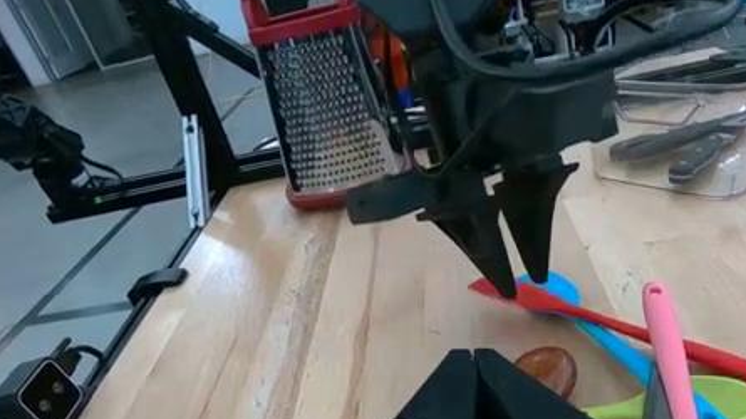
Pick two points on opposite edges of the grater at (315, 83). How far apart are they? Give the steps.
Physical size ≈ 12.3 cm
Edges: (266, 95), (374, 69)
Size in the image = sqrt((374 - 266)^2 + (95 - 69)^2) = 111 px
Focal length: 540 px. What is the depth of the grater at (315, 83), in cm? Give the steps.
Depth = focal length * physical size / size in the image = 540 * 12.3 / 111 = 59.8 cm
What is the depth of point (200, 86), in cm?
70.0
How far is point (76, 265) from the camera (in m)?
2.845
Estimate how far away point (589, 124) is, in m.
0.275
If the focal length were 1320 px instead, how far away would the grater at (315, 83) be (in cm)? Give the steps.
Depth = focal length * physical size / size in the image = 1320 * 12.3 / 111 = 146.3 cm
